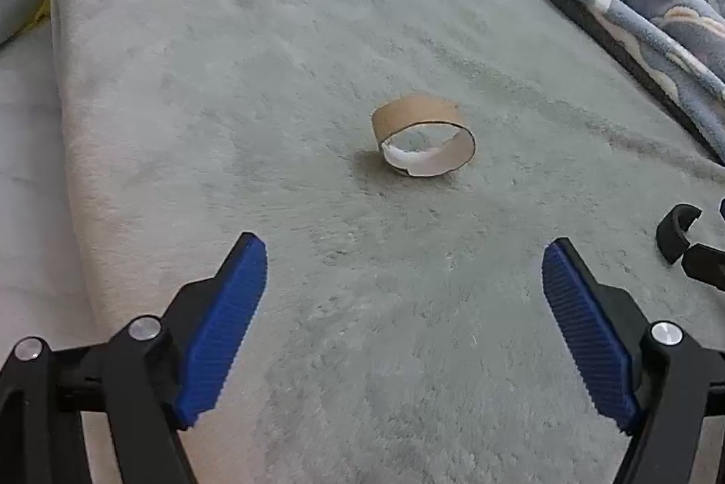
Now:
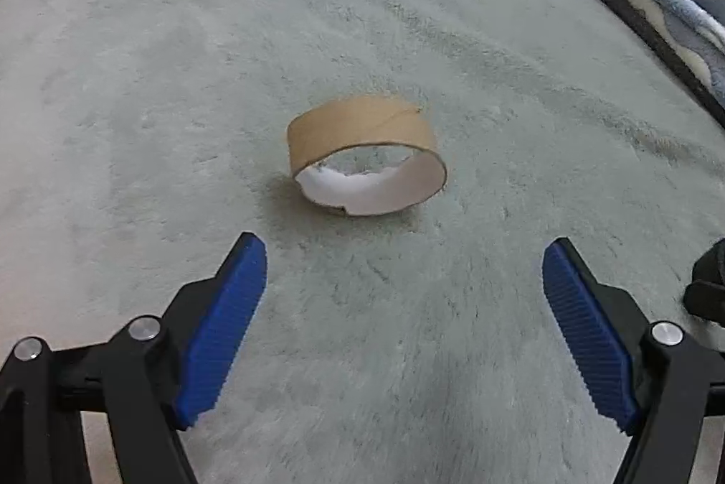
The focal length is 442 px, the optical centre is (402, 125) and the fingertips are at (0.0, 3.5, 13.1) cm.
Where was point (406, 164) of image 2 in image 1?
[447, 144]
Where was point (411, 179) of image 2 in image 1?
[451, 153]
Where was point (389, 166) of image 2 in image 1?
[435, 147]
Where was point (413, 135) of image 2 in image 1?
[455, 118]
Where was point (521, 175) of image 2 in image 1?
[525, 160]
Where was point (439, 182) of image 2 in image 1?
[470, 153]
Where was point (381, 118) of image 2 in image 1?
[435, 108]
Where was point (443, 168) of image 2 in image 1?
[473, 143]
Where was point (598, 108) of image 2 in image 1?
[583, 116]
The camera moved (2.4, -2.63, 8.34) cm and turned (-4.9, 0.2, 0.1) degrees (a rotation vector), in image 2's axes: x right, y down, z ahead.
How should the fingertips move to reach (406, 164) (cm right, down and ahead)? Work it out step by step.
Match in image 1: (447, 144)
Lens distortion: small
Without the rotation = (447, 144) rotated by (4.9, -0.2, -0.1) degrees = (445, 106)
Parallax in y = 106 - 164 = -58 px
Pixels from centre = 106 - 125 = -19 px
Depth = (focal length * move down - pixels from centre * move ahead) / parallax = (442 * (-2.63) - (-19) * 8.34) / (-58) = (-1162.46 - (-158.46)) / (-58) = -1004 / (-58) = 17.3 cm
Right of the camera = (x - centre x) * depth / focal length = (406 - 402) * 17.3 / 442 = 0.2 cm
Down from the camera = (y - centre y) * depth / focal length = (164 - 125) * 17.3 / 442 = 1.5 cm
Offset = (right, down, depth) - fingertips = (0.2, 1.5, 17.3) - (0.0, 3.5, 13.1) = (0.2, -2.0, 4.2) cm
Would closing now pinch that exact spot? no
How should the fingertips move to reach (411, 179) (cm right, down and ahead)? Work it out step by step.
Match in image 1: (451, 153)
Lens distortion: small
Without the rotation = (451, 153) rotated by (4.9, -0.2, -0.1) degrees = (449, 115)
Parallax in y = 115 - 179 = -64 px
Pixels from centre = 115 - 125 = -10 px
Depth = (focal length * move down - pixels from centre * move ahead) / parallax = (442 * (-2.63) - (-10) * 8.34) / (-64) = (-1162.46 - (-83.4)) / (-64) = -1079.06 / (-64) = 16.9 cm
Right of the camera = (x - centre x) * depth / focal length = (411 - 402) * 16.9 / 442 = 0.3 cm
Down from the camera = (y - centre y) * depth / focal length = (179 - 125) * 16.9 / 442 = 2.1 cm
Offset = (right, down, depth) - fingertips = (0.3, 2.1, 16.9) - (0.0, 3.5, 13.1) = (0.3, -1.4, 3.8) cm
Would closing now pinch that exact spot? no
